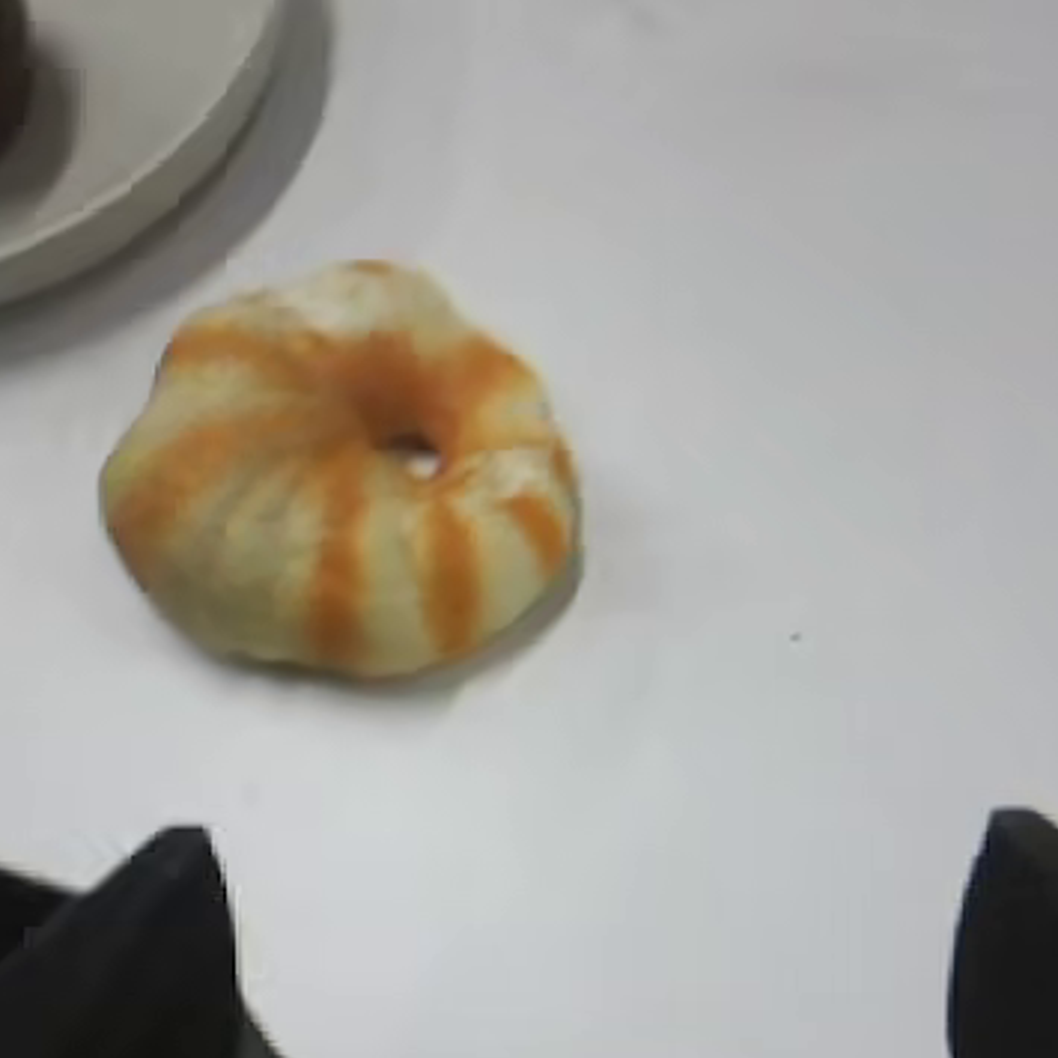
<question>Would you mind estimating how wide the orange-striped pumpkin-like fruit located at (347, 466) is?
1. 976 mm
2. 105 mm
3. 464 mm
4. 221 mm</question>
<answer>2</answer>
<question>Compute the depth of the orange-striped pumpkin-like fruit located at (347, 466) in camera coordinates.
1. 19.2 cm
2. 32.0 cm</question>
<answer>2</answer>
